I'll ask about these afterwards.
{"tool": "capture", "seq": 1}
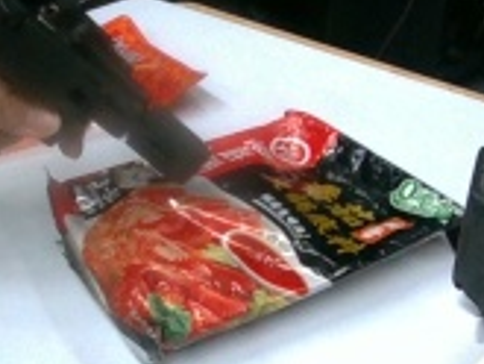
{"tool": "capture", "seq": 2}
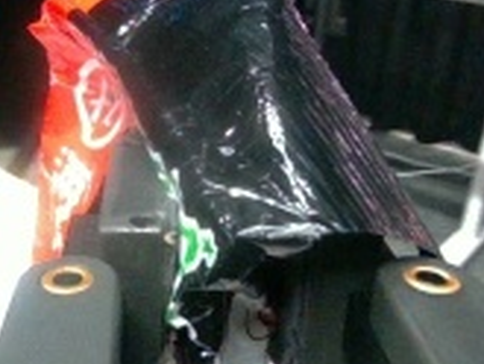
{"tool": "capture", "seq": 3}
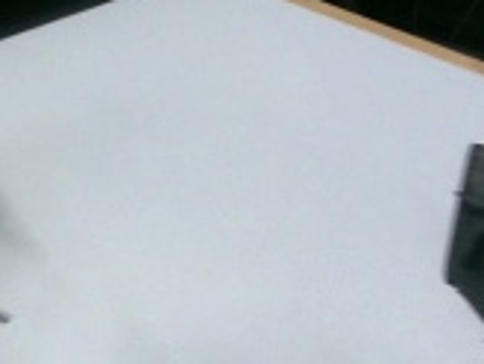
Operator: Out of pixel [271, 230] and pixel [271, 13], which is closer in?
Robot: Pixel [271, 230]
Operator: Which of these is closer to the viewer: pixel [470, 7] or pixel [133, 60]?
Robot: Pixel [133, 60]
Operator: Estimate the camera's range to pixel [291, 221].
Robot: Approx. 39.8 cm
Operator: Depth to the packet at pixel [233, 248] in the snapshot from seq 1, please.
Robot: Approx. 32.2 cm
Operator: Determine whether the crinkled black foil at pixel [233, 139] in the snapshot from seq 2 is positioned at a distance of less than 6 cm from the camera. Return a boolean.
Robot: False
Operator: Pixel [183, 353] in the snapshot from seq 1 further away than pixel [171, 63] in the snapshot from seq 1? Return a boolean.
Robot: False
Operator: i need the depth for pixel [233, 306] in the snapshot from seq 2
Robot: Approx. 8.3 cm
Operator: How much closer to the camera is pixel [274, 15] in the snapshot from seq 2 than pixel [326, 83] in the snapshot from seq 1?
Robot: 44.5 cm
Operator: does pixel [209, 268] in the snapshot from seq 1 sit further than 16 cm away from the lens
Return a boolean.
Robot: True
